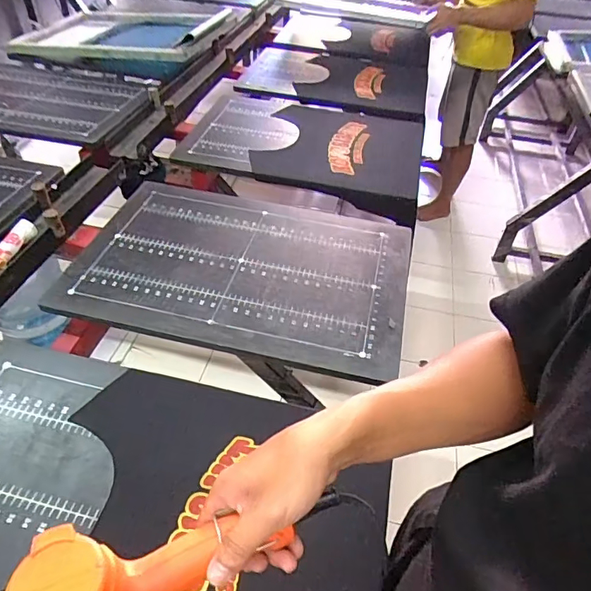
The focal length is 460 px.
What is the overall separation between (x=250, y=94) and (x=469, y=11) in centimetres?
78.7

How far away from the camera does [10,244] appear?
2.760 ft

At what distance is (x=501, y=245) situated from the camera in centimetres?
235.9

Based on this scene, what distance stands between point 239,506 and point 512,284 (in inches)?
88.64

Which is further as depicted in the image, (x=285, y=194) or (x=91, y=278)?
(x=285, y=194)

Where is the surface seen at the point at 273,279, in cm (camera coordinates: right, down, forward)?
(-4.0, -2.9, 84.7)

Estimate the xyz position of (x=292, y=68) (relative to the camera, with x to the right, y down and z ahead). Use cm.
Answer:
(-1.1, -79.7, 161.2)

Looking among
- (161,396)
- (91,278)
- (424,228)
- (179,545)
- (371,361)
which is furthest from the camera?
(424,228)

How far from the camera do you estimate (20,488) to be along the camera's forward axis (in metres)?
0.56

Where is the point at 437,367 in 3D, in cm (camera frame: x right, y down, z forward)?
(12.5, 6.4, 40.5)

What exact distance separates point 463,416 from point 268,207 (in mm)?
710

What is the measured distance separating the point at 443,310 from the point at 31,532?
185.1 centimetres

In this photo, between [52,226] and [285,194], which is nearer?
[52,226]

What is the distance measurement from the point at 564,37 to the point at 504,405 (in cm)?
231.7

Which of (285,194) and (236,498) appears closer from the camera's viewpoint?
(236,498)

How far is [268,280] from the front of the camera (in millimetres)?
844

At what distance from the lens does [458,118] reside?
80.53 inches

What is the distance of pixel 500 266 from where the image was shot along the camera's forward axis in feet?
7.74

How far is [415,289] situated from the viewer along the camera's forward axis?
214.0 centimetres

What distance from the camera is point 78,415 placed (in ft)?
2.04

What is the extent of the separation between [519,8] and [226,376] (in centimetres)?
172.7

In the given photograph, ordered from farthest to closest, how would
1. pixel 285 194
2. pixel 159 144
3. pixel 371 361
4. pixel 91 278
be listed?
pixel 285 194 → pixel 159 144 → pixel 91 278 → pixel 371 361

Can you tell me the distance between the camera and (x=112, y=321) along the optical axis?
752 millimetres
